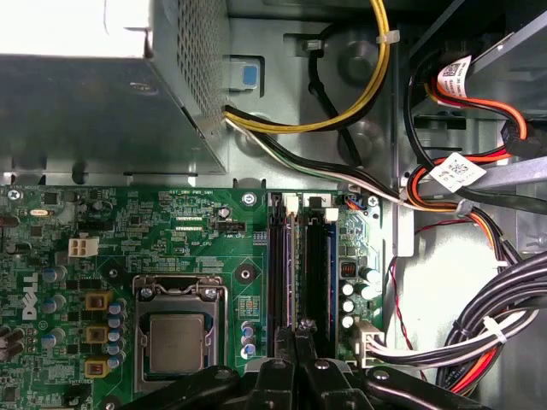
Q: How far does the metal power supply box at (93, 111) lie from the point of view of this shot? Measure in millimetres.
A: 85
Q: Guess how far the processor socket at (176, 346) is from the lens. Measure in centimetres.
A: 18.7
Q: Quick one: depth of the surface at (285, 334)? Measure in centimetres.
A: 14.1
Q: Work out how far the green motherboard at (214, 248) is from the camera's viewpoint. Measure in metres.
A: 0.196
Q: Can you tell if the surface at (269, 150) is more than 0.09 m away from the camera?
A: Yes
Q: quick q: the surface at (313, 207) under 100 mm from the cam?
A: No
